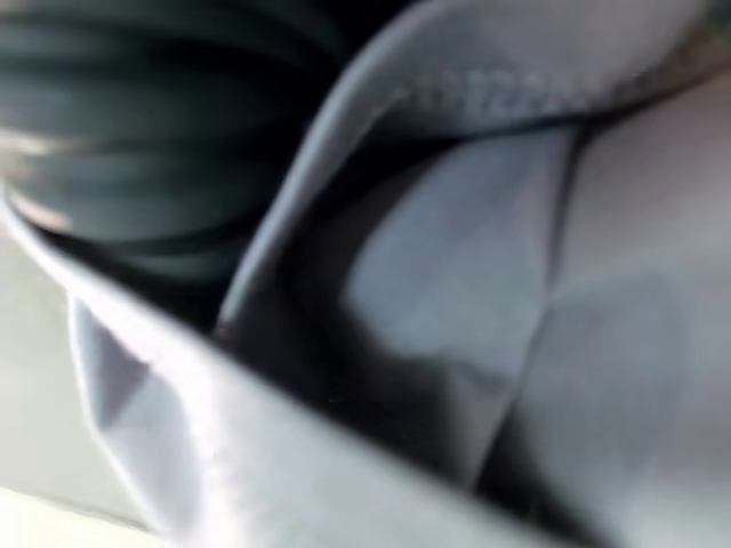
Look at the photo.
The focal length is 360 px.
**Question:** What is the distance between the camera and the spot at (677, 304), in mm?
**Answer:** 50

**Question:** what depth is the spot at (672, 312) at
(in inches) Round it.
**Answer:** 2

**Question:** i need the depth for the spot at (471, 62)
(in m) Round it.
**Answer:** 0.06

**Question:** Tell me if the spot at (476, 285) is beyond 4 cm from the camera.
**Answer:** Yep

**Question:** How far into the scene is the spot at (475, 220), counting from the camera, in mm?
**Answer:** 63

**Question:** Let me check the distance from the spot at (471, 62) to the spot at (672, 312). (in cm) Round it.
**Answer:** 5

